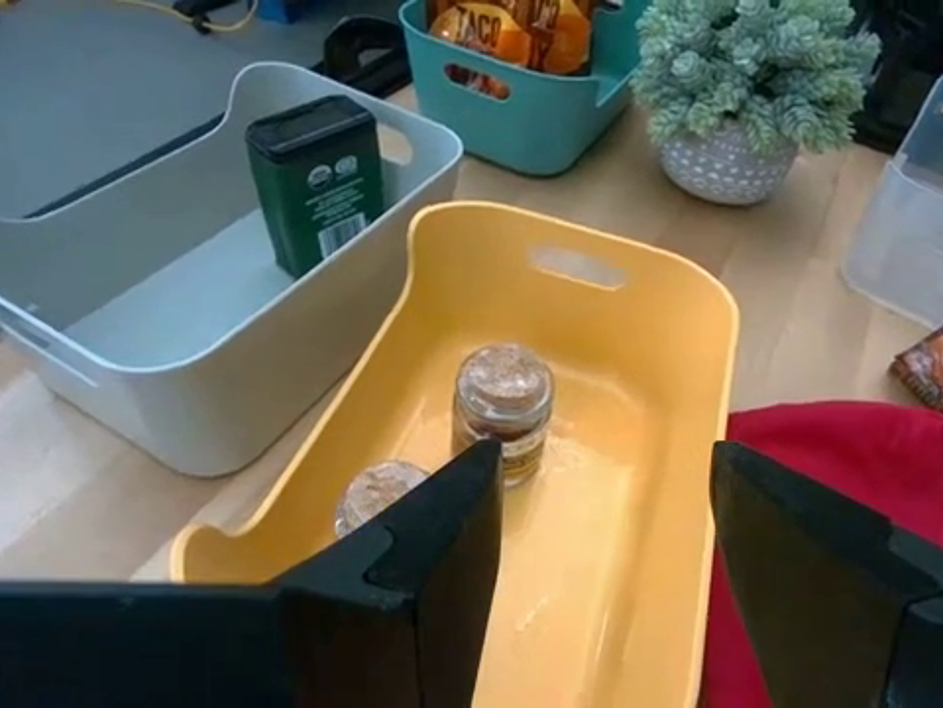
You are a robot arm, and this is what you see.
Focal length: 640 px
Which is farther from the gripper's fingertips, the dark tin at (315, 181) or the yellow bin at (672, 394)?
The dark tin
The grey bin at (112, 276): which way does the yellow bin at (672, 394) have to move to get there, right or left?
Left
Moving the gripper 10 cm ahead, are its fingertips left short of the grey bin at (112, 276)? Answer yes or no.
Yes
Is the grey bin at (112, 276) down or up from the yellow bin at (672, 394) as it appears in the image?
Up
